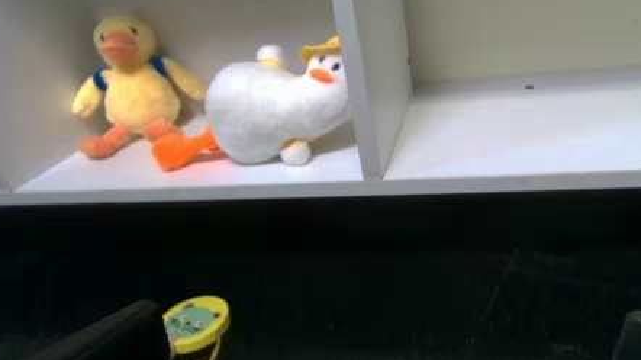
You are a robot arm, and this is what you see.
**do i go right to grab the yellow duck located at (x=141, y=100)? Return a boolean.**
False

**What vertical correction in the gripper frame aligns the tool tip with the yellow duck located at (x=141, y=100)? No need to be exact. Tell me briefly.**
Go 7 centimeters down.

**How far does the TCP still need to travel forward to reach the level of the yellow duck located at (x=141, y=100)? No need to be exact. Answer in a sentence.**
Projected onto the approach axis, the distance from the fingertips to the yellow duck located at (x=141, y=100) comes to 32 centimeters.

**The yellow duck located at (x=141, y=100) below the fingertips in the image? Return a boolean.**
False.

